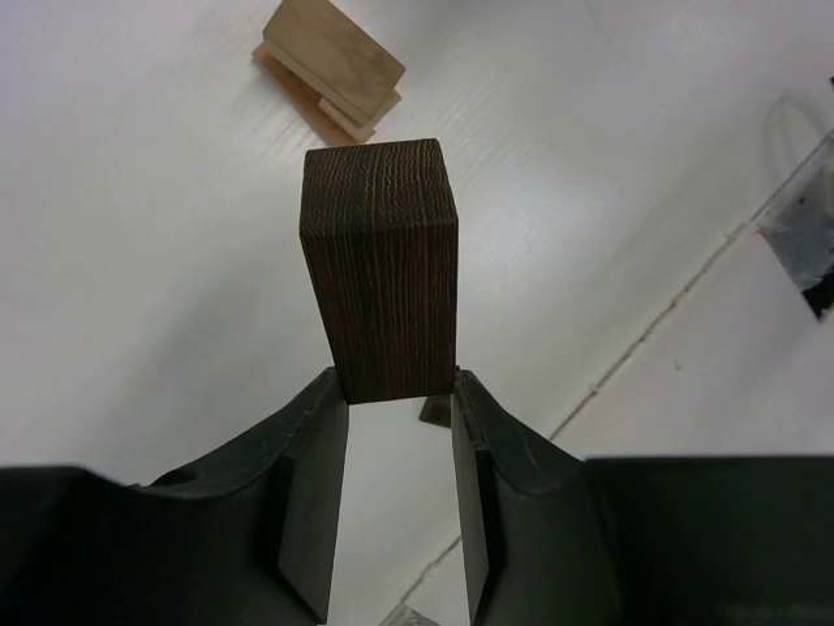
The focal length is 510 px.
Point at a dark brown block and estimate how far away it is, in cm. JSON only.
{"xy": [378, 202], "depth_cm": 9.7}
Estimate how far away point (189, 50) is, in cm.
27.5
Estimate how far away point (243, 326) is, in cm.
31.9
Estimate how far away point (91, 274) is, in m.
0.289
